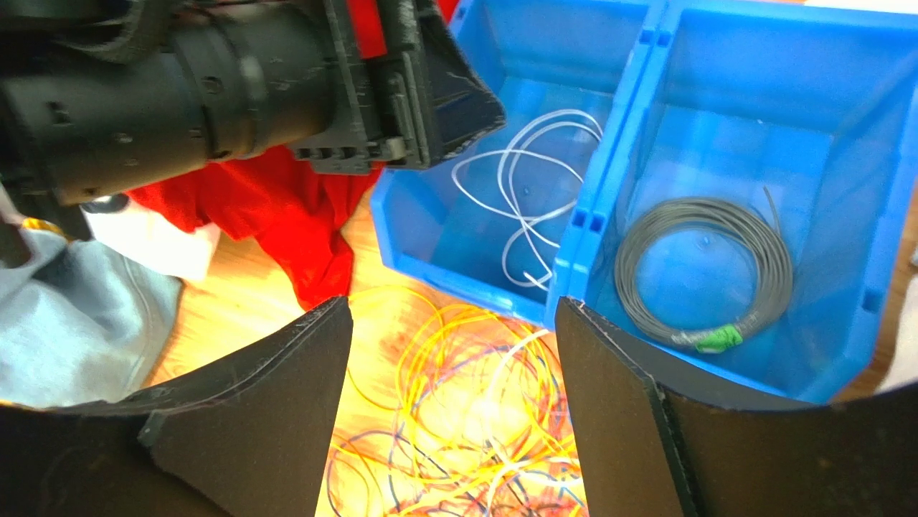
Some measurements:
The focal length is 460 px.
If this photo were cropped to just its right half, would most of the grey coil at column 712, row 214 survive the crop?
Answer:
Yes
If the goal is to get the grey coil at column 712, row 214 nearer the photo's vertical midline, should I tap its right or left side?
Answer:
Right
